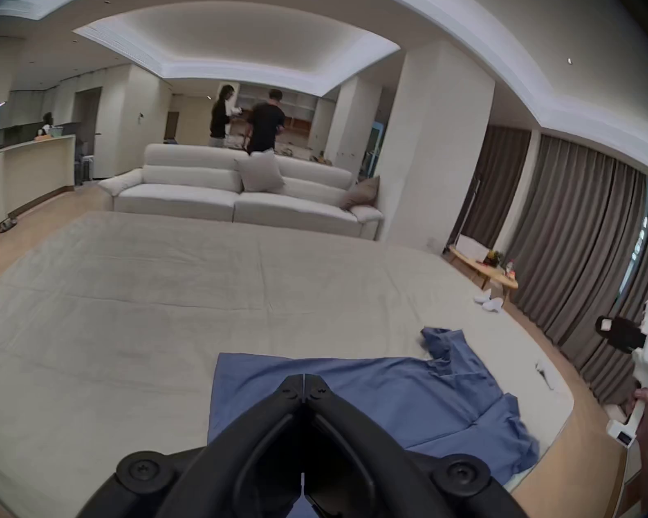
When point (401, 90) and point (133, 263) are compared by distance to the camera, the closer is point (133, 263).
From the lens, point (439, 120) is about 5.5 ft away.
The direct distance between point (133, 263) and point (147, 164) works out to 7.2 ft.
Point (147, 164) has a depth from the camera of 6.2 ft.
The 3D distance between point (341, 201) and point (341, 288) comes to 6.2 ft.
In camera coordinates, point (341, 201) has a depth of 8.0 ft.
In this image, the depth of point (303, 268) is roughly 2.4 ft.
